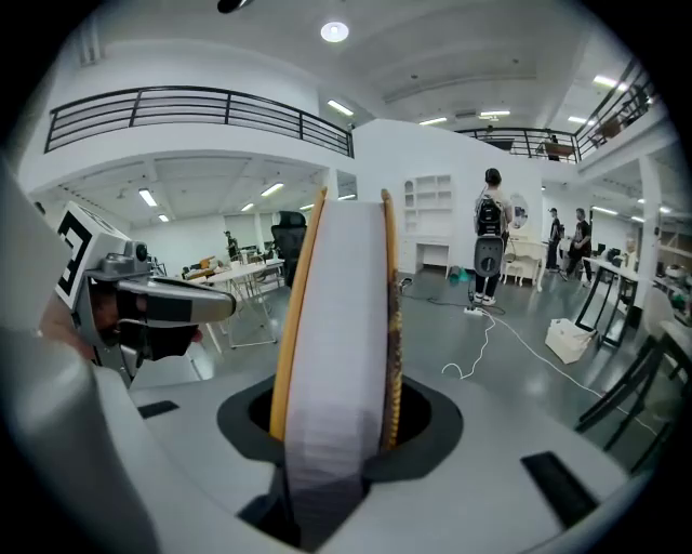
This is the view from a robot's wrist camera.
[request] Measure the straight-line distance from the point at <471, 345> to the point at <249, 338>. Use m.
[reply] 1.98 metres
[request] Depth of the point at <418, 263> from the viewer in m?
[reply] 3.11 metres
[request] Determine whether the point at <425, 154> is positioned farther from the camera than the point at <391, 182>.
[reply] no
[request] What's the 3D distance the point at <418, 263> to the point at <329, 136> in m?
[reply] 3.62 metres
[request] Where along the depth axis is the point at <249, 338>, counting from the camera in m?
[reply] 1.42 metres
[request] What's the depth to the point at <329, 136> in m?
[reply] 3.21 metres
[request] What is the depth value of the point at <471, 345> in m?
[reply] 1.07 metres
